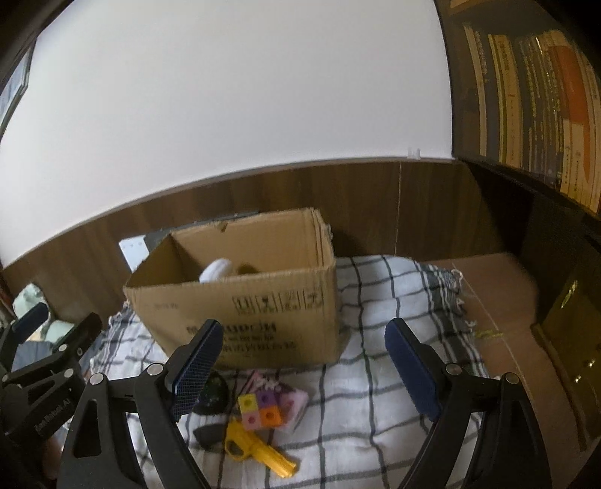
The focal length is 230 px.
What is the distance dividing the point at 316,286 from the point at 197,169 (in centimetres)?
33.5

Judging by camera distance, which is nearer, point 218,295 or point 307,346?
point 218,295

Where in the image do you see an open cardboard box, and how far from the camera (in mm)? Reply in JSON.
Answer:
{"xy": [240, 305], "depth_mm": 206}

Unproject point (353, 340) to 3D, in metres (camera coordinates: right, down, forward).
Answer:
(0.064, 0.106, 0.282)

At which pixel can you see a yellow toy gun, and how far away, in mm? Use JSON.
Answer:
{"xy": [259, 451], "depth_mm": 175}

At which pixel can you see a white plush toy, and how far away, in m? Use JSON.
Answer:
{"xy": [216, 269], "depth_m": 0.287}

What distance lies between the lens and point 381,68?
0.917ft

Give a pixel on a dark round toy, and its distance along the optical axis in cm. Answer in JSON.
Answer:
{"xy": [214, 391], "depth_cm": 21.2}

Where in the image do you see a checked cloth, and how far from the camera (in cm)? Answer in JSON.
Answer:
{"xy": [376, 339], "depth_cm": 28.8}

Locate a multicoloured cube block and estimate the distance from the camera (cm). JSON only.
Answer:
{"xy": [259, 410], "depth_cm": 19.4}

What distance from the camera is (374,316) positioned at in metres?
0.32

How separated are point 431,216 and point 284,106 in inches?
12.88

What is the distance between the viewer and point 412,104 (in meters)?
0.31

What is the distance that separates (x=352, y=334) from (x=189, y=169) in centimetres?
39.6

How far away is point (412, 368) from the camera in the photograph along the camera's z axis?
0.07 metres

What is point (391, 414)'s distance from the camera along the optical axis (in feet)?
0.66

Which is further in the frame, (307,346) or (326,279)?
(307,346)

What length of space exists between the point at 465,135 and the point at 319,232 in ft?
1.13

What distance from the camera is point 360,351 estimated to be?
0.27 meters

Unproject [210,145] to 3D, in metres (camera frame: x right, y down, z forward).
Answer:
(-0.167, -0.203, 0.356)

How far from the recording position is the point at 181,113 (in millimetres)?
317

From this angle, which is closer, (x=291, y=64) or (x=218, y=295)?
(x=218, y=295)

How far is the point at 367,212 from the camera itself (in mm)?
384
